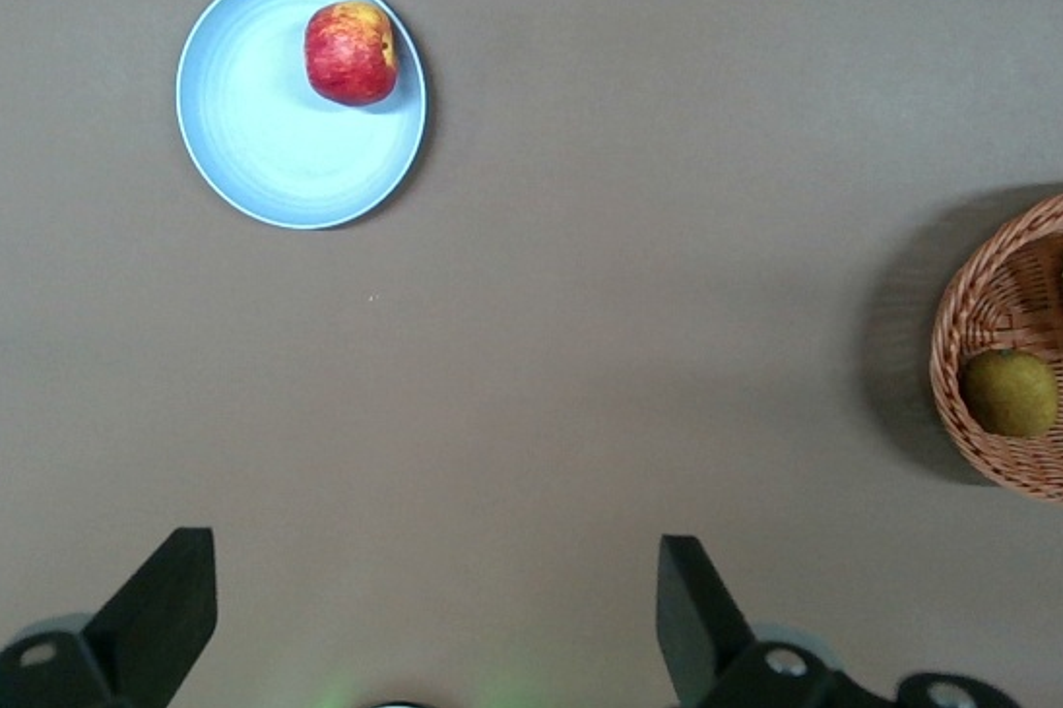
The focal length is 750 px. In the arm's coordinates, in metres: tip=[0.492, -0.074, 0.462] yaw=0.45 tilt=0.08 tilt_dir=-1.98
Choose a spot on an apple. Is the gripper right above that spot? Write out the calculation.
Apple: at (348, 43)
Where the gripper would land: (508, 288)
Error right in the picture ≈ -0.109 m
Error up in the picture ≈ 0.187 m
Picture right, in the arm's axes = (cos(yaw), sin(yaw)) = (cos(0.45), sin(0.45)) = (0.900, 0.435)
Picture up, in the arm's axes = (-sin(yaw), cos(yaw)) = (-0.435, 0.900)
Move = error right * picture right + error up * picture up = -0.109 * (0.900, 0.435) + 0.187 * (-0.435, 0.900) = (-0.179, 0.121) m
Goal = tip + move = (0.492, -0.074) + (-0.179, 0.121) = (0.313, 0.047) m
Distance to move = sqrt((-0.179)^2 + 0.121^2) = 0.216 m
Lined up (within 0.02 m)? 0.216 >= 0.02, so no
